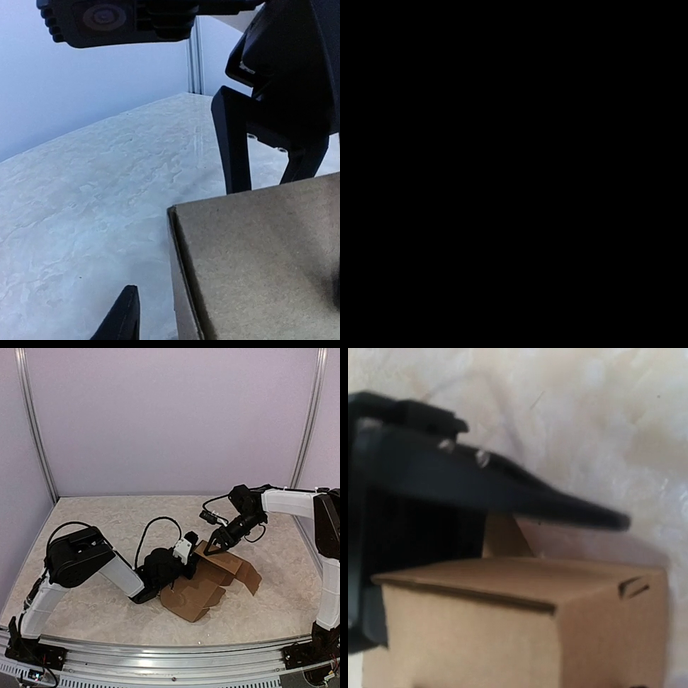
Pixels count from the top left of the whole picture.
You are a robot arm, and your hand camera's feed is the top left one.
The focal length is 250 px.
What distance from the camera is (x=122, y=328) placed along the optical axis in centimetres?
6.3

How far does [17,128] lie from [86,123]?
0.144 m

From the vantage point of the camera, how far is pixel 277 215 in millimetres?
65

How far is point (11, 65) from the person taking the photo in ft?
1.103

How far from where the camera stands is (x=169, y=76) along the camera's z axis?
0.603 meters

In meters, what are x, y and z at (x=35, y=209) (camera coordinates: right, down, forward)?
(-0.146, 0.043, 0.242)

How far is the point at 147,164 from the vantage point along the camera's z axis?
0.308 meters

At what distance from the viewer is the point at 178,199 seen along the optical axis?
0.793 ft

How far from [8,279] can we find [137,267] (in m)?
0.109

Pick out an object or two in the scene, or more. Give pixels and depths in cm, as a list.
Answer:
- cardboard panel [263,263]: 5.4 cm

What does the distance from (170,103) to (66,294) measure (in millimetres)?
461

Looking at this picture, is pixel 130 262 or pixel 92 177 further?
pixel 92 177

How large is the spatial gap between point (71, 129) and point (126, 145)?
0.172m

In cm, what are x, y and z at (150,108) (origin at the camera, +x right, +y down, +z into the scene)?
(-4.1, -13.2, 52.0)

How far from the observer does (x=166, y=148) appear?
1.124 feet

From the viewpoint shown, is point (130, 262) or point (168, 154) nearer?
point (130, 262)

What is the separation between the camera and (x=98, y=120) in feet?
1.655

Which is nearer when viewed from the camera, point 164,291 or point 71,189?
point 164,291
